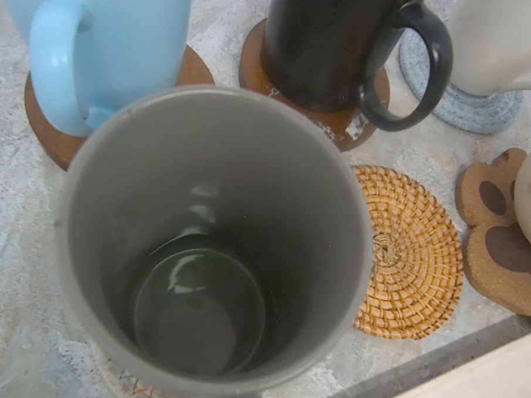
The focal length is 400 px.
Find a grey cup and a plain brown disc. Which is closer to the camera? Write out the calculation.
Grey cup: pixel (209, 182), depth ≈ 15.4 cm
Plain brown disc: pixel (193, 64), depth ≈ 25.6 cm
Comparison: 15.4 < 25.6
Closer: grey cup
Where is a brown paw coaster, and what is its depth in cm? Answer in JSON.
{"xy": [511, 273], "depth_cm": 25.7}
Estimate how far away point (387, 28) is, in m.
0.210
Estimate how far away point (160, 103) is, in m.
0.111
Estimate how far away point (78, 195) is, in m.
0.097
